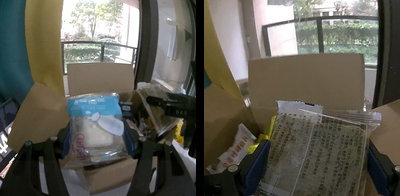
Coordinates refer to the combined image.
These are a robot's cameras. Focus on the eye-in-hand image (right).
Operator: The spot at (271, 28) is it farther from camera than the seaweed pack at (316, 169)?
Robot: yes
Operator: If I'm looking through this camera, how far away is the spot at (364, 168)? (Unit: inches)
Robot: Estimated at 3.4 inches.
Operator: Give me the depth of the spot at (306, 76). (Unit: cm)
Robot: The spot at (306, 76) sits about 27.3 centimetres away.
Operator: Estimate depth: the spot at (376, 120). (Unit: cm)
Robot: Roughly 11.9 centimetres.
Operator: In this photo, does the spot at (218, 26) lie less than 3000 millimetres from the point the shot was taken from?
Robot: yes
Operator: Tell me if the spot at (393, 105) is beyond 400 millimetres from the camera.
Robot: no
